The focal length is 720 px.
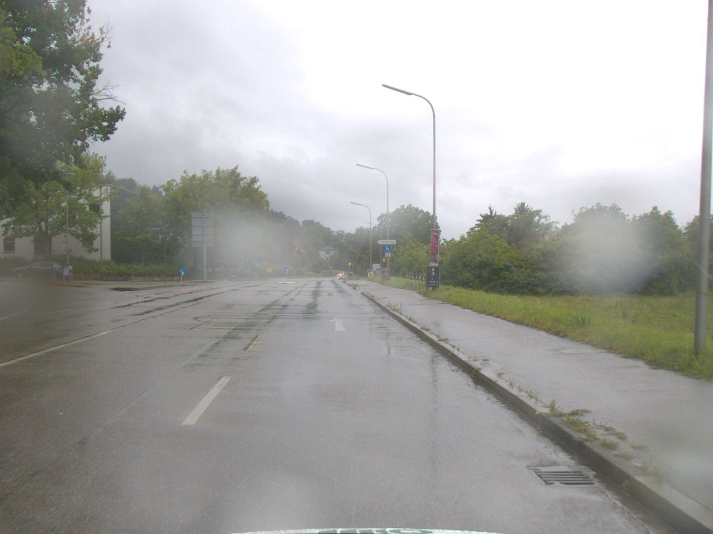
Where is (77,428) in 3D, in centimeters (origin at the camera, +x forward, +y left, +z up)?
(664, 260, -144)

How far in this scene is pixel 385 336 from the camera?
55.4 metres

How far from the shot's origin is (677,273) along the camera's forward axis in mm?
80780

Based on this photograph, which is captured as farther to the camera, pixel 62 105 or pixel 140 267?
pixel 140 267

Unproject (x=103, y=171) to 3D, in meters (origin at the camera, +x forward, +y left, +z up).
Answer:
(70.08, 24.87, 8.96)

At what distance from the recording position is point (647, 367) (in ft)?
31.3

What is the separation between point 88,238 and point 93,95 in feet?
154

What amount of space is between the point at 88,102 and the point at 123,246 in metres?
48.4

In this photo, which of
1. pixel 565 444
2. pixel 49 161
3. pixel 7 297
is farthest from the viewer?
pixel 7 297

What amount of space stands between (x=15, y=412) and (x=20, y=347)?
5.78 m

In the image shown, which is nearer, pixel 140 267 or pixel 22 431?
pixel 22 431

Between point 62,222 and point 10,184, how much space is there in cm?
3479

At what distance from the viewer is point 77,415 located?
7.23m

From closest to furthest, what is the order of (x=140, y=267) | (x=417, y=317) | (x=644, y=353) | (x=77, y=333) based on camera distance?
(x=644, y=353)
(x=77, y=333)
(x=417, y=317)
(x=140, y=267)

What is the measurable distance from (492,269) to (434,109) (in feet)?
164

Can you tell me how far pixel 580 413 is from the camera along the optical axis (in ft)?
23.0

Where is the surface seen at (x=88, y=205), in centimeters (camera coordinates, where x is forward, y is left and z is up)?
(7125, 2684, 585)

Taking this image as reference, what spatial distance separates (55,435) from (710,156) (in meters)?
8.45

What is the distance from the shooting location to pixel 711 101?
952 centimetres

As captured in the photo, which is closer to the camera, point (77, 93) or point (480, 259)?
point (77, 93)

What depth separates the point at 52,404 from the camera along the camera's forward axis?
25.7ft

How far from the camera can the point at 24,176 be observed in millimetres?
32498

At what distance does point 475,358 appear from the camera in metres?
11.1
